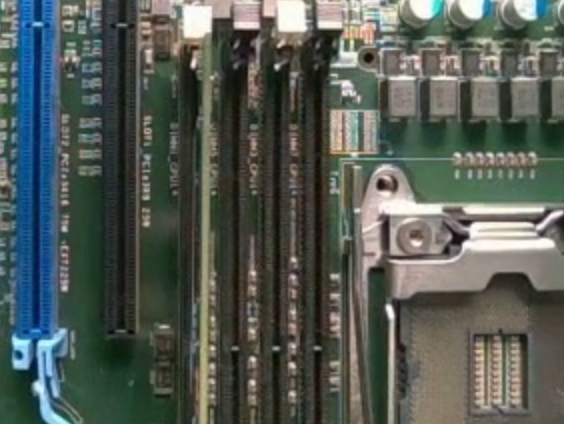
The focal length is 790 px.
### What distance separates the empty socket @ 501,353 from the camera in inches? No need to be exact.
8 inches

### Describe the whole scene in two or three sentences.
This is a close view of a green computer motherboard. A blue expansion slot and a black one run vertically on the left, with a group of memory slots in the middle, one of which appears to hold a thin green module. On the right is a processor socket with a metal frame, below a row of grey components and round capacitors.

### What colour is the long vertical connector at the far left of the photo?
Bright blue

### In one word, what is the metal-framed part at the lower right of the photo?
Socket

